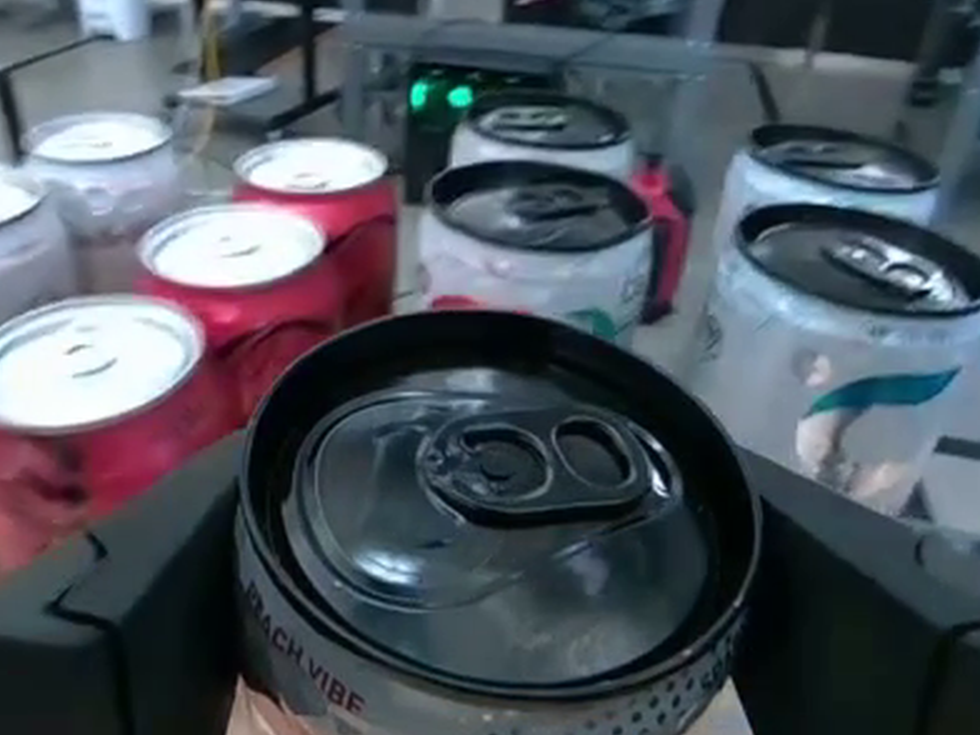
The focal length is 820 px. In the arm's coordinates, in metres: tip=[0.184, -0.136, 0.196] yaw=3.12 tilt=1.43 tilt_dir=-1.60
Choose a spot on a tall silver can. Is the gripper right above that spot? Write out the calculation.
Tall silver can: pixel (491, 531)
Where the gripper would land: (481, 465)
Error right in the picture ≈ -0.001 m
Error up in the picture ≈ -0.020 m
Picture right, in the arm's axes = (cos(yaw), sin(yaw)) = (cos(3.12), sin(3.12)) = (-1.000, 0.022)
Picture up, in the arm's axes = (-sin(yaw), cos(yaw)) = (-0.022, -1.000)
Move = error right × picture right + error up × picture up = -0.001 × (-1.000, 0.022) + (-0.020) × (-0.022, -1.000) = (0.001, 0.020) m
Target = tip + move = (0.184, -0.136) + (0.001, 0.020) = (0.185, -0.116) m
Length of the move = √(0.001² + 0.020²) = 0.02002 m
Lined up (within 0.02 m)? 0.02002 ≥ 0.02, so no
